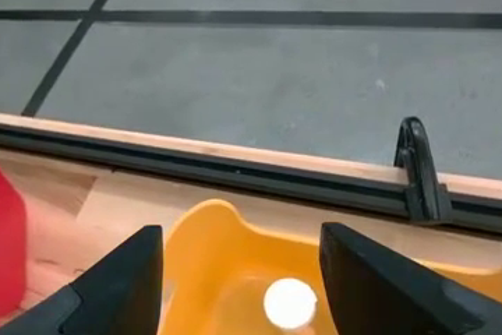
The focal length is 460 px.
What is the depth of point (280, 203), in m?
0.336
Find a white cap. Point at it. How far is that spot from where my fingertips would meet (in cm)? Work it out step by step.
Where the fingertips would meet: pixel (252, 249), depth ≈ 10.9 cm
White cap: pixel (289, 299), depth ≈ 23.7 cm
Ahead = object depth - fingertip depth = 23.7 - 10.9 = 12.8 cm
Right of the fingertips ≈ 3.1 cm
Down from the fingertips ≈ 4.8 cm
Distance = sqrt(ahead^2 + right^2 + down^2) = sqrt(12.8^2 + 3.1^2 + 4.8^2) = 14.0 cm
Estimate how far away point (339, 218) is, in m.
0.319
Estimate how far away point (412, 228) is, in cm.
30.1
